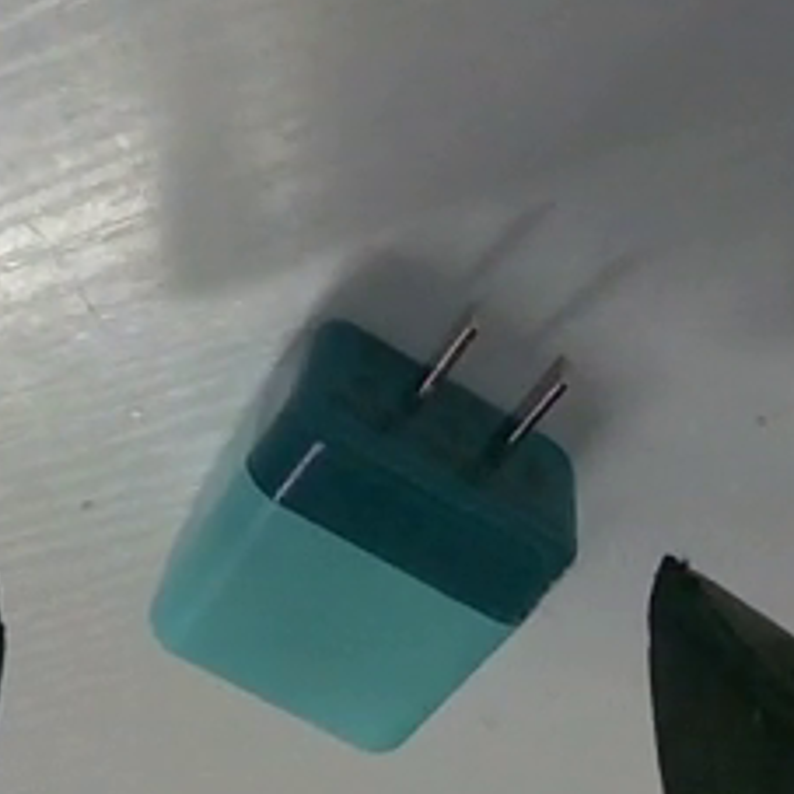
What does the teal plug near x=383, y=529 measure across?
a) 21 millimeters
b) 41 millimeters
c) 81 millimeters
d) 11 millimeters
b) 41 millimeters
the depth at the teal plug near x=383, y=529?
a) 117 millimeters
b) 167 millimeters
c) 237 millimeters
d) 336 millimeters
b) 167 millimeters
